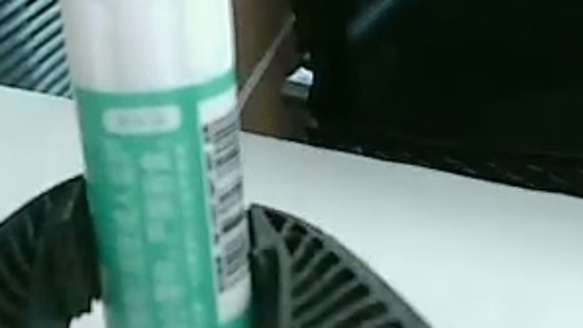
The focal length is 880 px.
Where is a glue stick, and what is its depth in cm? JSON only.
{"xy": [148, 18], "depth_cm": 11.3}
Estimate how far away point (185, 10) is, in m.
0.114
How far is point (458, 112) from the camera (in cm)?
64.6
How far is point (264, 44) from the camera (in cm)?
141.1
